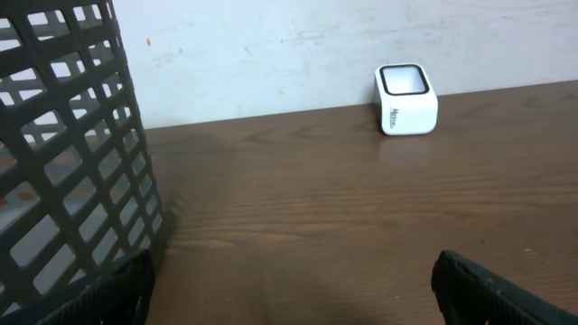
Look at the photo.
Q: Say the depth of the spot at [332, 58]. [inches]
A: 22
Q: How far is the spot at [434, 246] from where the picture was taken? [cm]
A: 29
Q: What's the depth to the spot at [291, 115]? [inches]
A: 23
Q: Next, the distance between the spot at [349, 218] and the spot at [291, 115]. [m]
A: 0.31
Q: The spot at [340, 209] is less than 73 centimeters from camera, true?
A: Yes.
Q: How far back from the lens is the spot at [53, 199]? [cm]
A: 16
